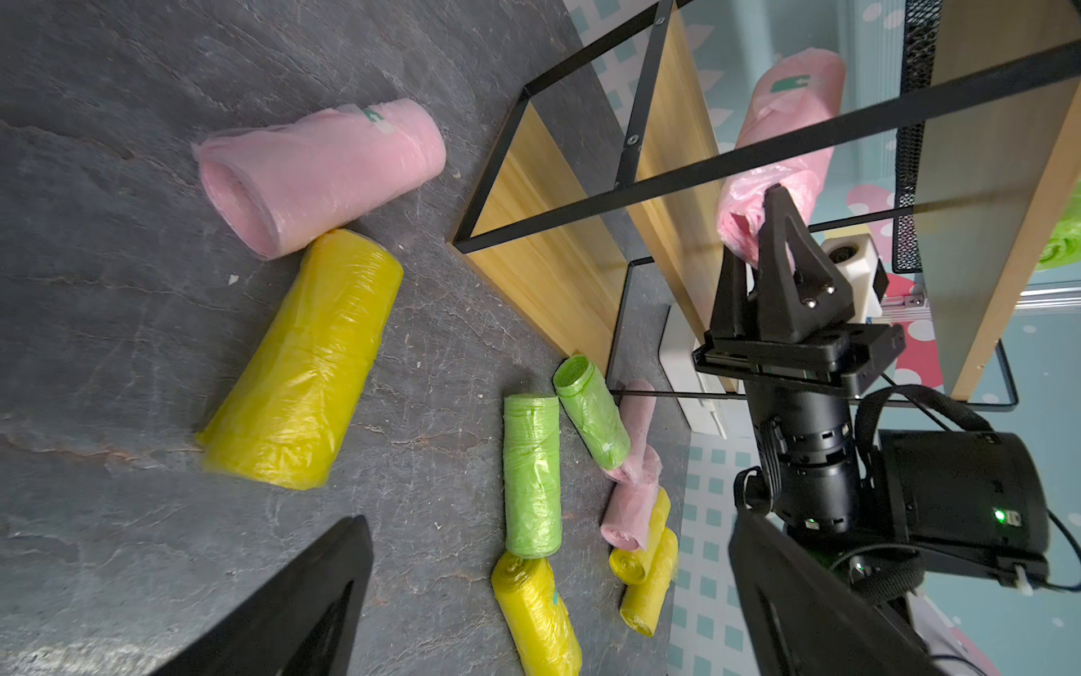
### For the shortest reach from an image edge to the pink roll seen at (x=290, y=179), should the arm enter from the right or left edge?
Left

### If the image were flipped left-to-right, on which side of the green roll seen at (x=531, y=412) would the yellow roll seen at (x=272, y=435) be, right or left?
Right

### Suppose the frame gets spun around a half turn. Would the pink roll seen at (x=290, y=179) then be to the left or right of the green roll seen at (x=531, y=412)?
Right

